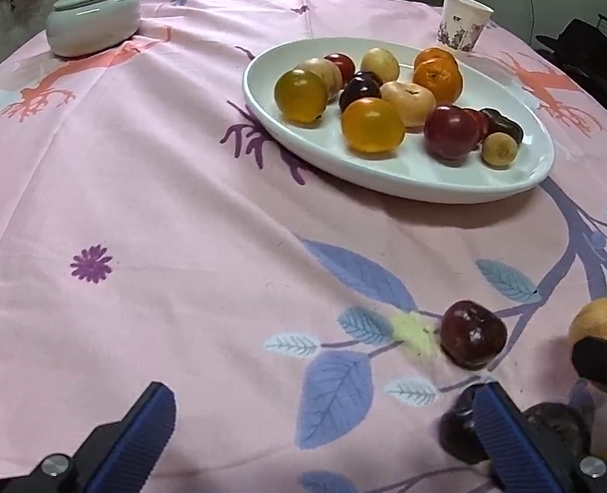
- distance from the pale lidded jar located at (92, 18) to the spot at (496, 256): 0.517 metres
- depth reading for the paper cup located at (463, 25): 0.438 metres
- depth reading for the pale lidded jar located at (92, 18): 0.382 metres
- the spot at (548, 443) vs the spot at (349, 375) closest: the spot at (548, 443)
